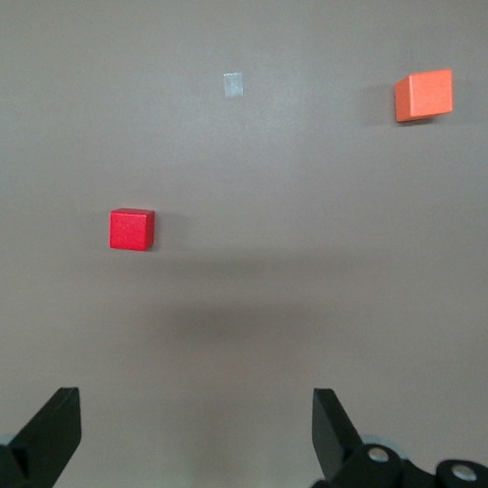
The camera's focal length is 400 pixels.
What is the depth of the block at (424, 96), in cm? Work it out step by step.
Actual size ≈ 5.4 cm
Endpoints: (421, 72), (427, 117)
Size in pixels = √((427 - 421)² + (117 - 72)²) = 45 px
Distance = focal length · actual size / size in pixels = 400 · 5.4 / 45 = 48.0 cm
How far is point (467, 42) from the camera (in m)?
0.497
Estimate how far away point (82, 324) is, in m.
0.590
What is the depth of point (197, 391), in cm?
59.8
